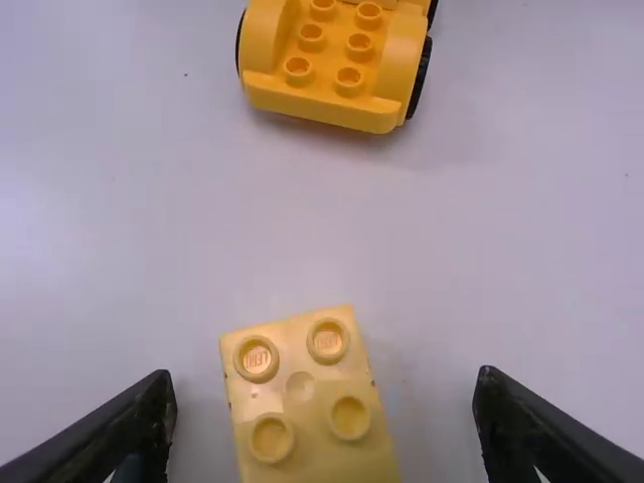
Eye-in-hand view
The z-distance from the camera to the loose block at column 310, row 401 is eight centimetres.
